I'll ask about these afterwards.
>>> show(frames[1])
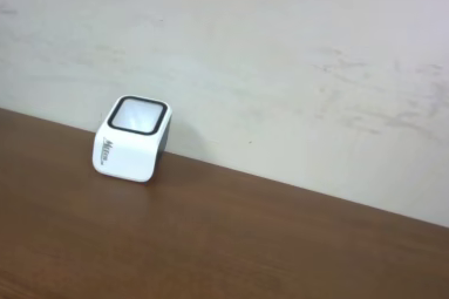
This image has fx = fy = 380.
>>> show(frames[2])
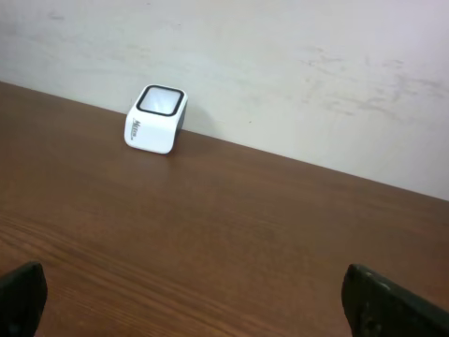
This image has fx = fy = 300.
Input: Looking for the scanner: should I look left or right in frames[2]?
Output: left
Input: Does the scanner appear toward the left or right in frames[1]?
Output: left
